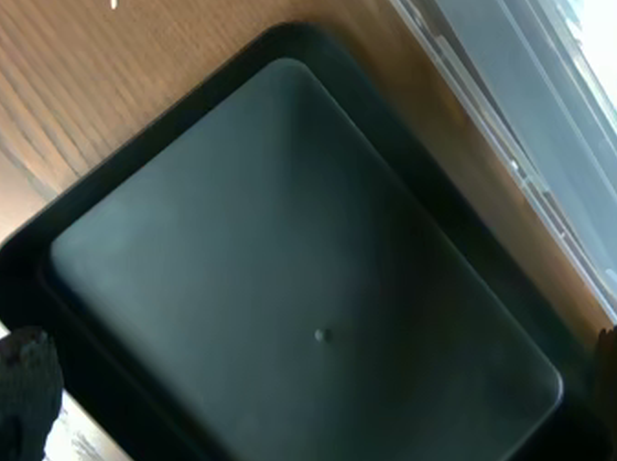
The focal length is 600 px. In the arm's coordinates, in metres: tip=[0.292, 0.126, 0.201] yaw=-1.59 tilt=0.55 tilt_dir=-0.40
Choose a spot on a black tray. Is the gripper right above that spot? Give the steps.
Black tray: at (293, 313)
Where the gripper would land: (228, 236)
Offset right in the image ≈ 0.034 m
Offset up in the image ≈ -0.039 m
Image right, in the arm's axes = (cos(yaw), sin(yaw)) = (cos(-1.59), sin(-1.59)) = (-0.019, -1.000)
Image up, in the arm's axes = (-sin(yaw), cos(yaw)) = (1.000, -0.019)
Move = offset right · image right + offset up · image up = 0.034 · (-0.019, -1.000) + (-0.039) · (1.000, -0.019) = (-0.040, -0.033) m
Target = tip + move = (0.292, 0.126) + (-0.040, -0.033) = (0.252, 0.093) m
Distance to move = √((-0.040)² + (-0.033)²) = 0.052 m
Lined up (within 0.02 m)? 0.052 ≥ 0.02, so no
